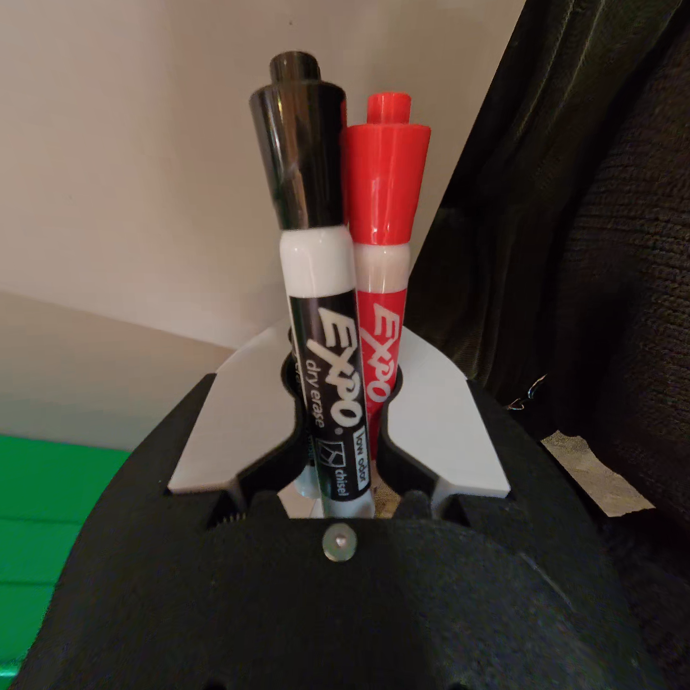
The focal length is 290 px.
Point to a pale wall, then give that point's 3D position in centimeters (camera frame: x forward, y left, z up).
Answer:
(130, 168), at (12.3, 9.1, 7.5)

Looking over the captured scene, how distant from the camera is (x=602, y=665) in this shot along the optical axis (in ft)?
0.13

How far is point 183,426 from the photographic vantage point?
7.6 cm

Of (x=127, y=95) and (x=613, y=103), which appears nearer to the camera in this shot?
(x=127, y=95)

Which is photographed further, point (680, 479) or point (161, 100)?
point (680, 479)

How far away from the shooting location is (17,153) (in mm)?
116

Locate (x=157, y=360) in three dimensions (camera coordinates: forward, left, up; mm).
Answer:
(161, 104, -9)

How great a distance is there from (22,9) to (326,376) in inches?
6.57

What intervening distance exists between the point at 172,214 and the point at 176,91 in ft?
0.15

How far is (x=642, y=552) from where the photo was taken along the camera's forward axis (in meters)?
0.18

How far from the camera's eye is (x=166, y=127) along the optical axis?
12.0 cm

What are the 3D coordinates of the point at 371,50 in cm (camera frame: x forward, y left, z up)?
(11.8, -1.1, 12.0)

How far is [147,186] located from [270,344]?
0.09 metres

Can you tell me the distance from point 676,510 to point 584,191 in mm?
198

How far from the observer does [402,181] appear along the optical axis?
0.204 ft

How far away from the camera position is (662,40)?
0.17m

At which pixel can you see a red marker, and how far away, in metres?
[382, 261], 0.070 metres

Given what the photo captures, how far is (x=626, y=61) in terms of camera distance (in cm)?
17.2

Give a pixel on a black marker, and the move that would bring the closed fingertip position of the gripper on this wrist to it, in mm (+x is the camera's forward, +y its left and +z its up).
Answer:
[317, 284], offset (-82, 4, 4)

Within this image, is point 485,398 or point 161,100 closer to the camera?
point 485,398
